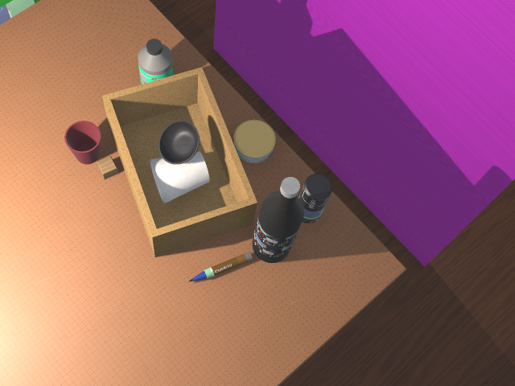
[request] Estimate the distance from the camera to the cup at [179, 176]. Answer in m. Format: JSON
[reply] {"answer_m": 1.42}
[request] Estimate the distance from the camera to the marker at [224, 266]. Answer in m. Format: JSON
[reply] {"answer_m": 1.43}
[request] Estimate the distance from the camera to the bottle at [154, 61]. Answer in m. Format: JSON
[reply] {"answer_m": 1.47}
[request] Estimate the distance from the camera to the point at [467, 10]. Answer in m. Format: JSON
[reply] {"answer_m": 1.42}
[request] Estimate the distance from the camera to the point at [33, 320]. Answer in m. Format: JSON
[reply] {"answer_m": 1.38}
